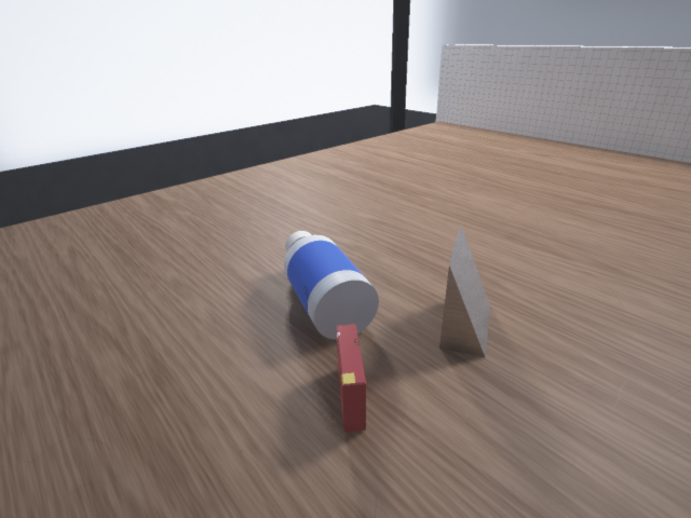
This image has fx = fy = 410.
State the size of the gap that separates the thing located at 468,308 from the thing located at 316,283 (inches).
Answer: 1.9 in
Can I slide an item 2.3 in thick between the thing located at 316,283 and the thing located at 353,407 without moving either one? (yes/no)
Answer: No
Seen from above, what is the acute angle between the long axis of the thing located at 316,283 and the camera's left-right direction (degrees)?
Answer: 67°
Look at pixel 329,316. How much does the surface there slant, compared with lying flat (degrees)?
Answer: 90°
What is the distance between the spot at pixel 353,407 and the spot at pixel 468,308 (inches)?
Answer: 4.3 in
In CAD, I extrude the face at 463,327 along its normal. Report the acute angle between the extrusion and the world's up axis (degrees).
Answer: 90°
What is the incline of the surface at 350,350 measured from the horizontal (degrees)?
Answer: 0°
